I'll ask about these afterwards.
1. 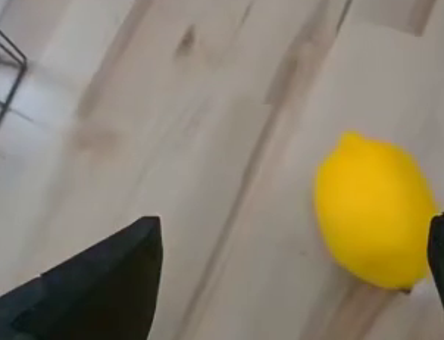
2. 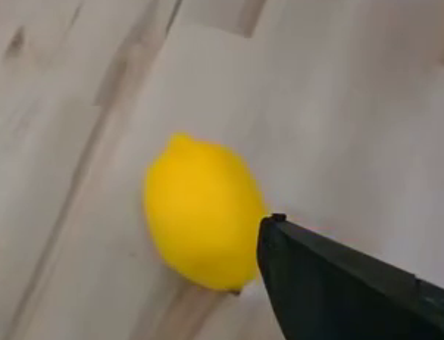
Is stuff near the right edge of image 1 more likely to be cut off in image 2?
No.
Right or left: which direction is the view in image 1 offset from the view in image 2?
Left.
